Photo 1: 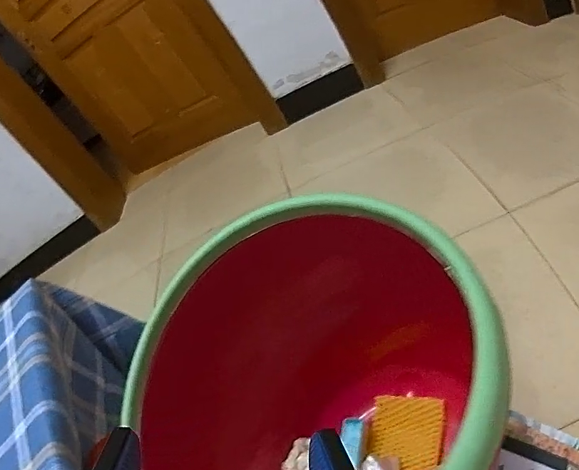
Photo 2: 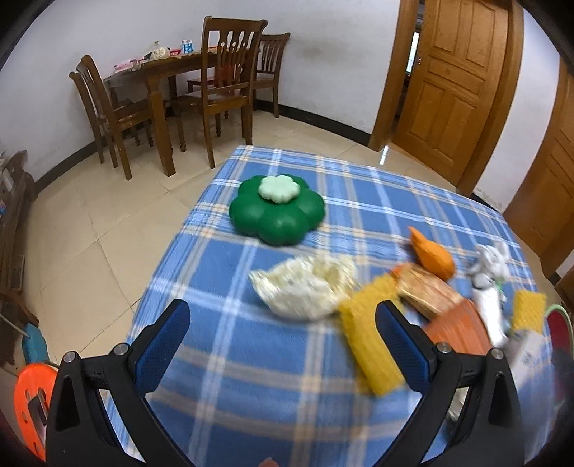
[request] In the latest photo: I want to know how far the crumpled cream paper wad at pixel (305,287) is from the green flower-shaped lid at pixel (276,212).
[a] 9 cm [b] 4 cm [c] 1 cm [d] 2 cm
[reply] a
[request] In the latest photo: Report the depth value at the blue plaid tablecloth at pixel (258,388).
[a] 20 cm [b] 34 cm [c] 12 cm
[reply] c
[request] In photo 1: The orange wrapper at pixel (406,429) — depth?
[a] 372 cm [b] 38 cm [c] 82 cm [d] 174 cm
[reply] b
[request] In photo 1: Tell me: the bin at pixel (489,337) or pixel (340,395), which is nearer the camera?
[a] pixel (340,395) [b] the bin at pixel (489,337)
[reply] b
